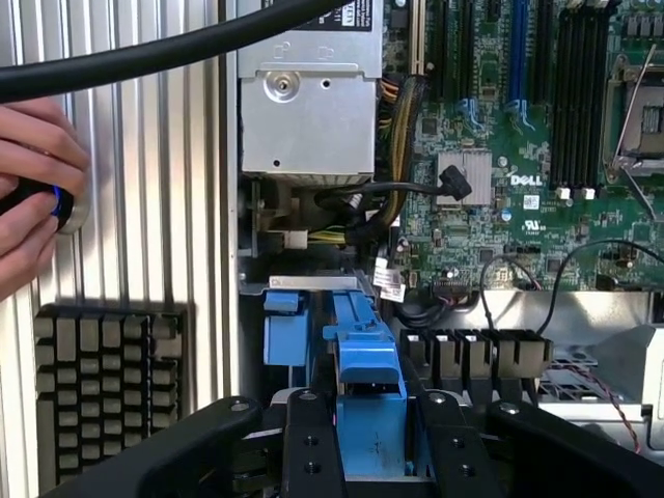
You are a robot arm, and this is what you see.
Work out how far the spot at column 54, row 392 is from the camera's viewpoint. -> about 34.7 centimetres
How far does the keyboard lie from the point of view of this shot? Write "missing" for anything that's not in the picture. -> about 34.2 centimetres
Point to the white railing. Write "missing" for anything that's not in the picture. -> missing
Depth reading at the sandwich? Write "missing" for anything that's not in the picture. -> missing
